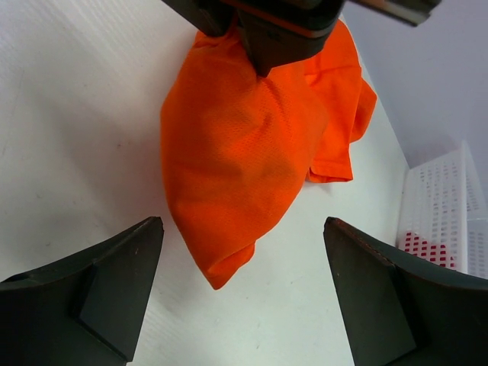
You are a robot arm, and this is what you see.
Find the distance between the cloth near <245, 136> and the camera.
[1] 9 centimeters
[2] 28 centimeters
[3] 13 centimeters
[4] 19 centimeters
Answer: [3]
